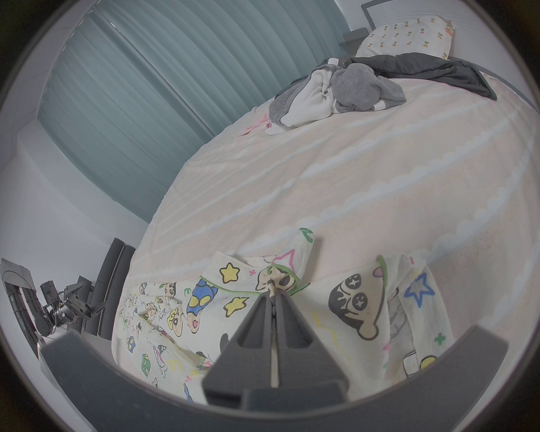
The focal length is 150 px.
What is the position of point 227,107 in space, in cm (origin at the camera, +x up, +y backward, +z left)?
(97.3, -108.1, 37.9)

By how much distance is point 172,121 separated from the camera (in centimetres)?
106.3

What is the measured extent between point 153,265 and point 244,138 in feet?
1.688

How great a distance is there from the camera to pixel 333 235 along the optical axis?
13.2 cm

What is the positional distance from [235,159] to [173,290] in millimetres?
354

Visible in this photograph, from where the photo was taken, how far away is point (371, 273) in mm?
73

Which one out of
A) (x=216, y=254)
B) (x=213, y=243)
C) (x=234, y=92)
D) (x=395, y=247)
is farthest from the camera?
(x=234, y=92)

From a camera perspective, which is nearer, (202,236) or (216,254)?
(216,254)

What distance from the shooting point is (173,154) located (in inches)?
50.92

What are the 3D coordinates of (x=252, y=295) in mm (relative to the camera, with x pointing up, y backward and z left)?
(-66, -112, 14)

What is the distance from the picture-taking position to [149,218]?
1797 mm

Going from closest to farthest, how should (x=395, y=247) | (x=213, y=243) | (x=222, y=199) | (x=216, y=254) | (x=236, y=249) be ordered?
(x=395, y=247), (x=216, y=254), (x=236, y=249), (x=213, y=243), (x=222, y=199)

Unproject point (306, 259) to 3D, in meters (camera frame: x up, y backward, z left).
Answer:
(-0.034, -0.111, -0.029)

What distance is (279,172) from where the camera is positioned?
24.1cm

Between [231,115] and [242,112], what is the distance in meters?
0.106

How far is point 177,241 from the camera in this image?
0.318 m

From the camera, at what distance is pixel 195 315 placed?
4.89 inches

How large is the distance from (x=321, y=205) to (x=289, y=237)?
2.00 inches

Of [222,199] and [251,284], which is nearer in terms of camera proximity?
[251,284]

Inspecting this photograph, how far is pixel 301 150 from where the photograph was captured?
245 mm

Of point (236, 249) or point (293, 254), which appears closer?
point (293, 254)

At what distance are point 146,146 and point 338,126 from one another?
1.794 metres

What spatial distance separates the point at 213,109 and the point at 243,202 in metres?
1.322
